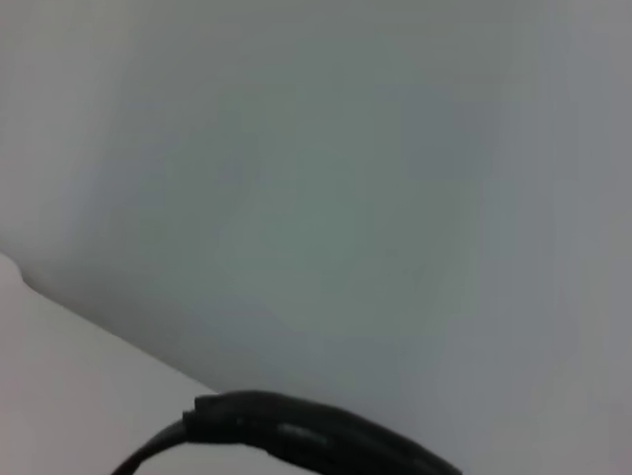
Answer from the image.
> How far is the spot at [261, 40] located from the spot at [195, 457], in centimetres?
25.5
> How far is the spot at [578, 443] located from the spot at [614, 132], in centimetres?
16.5
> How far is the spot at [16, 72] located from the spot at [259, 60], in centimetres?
22.9
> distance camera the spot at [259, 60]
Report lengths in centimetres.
47.2
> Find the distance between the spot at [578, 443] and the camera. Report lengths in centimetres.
39.9
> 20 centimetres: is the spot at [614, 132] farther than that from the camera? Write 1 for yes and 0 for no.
1
